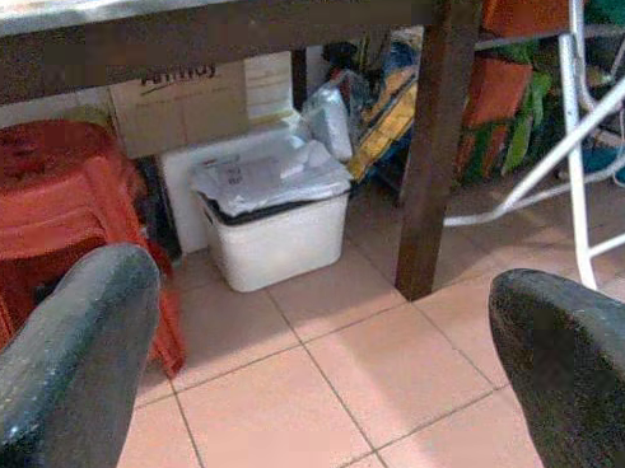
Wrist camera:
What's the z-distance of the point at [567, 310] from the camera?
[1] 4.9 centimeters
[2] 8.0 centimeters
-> 2
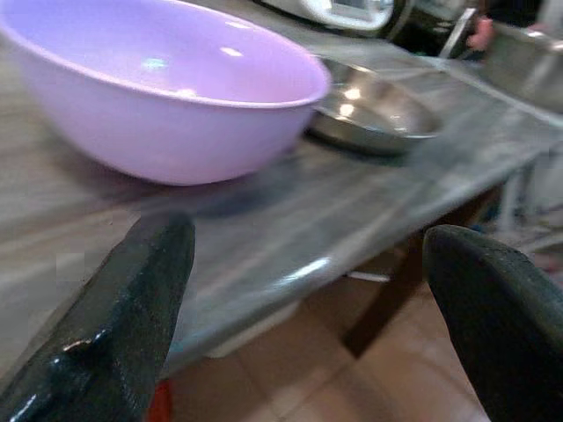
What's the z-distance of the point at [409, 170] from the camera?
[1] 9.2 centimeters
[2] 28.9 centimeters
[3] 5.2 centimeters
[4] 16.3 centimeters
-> 2
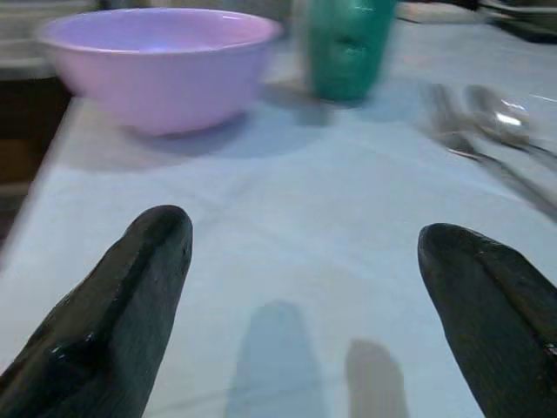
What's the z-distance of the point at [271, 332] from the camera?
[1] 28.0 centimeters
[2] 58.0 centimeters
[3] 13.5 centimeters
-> 3
